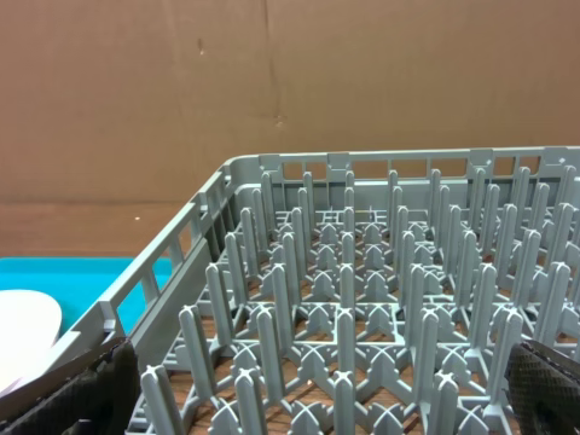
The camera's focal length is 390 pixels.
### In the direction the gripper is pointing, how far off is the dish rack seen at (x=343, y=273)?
Looks like 17.8 centimetres.

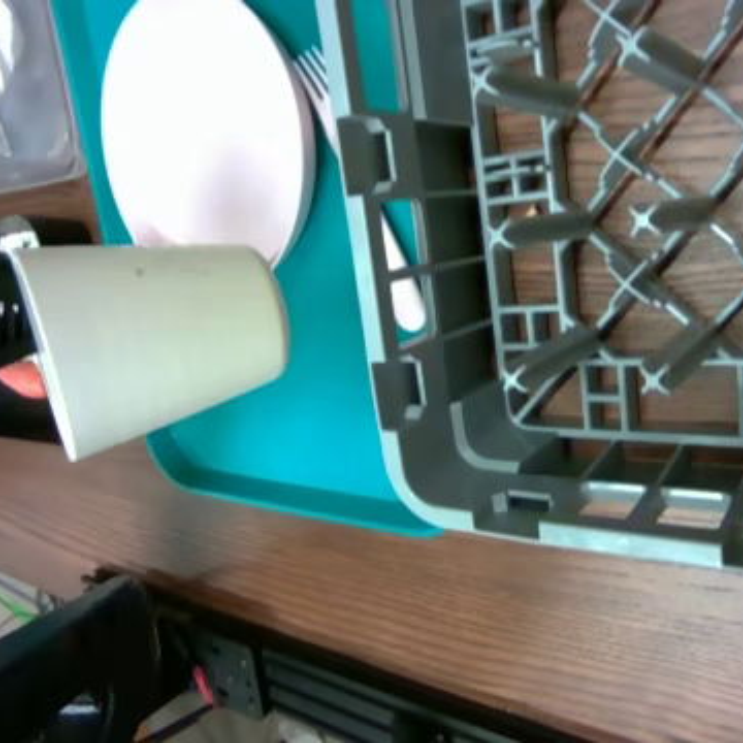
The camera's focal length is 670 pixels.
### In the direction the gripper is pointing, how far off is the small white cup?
Looks like 13.8 centimetres.

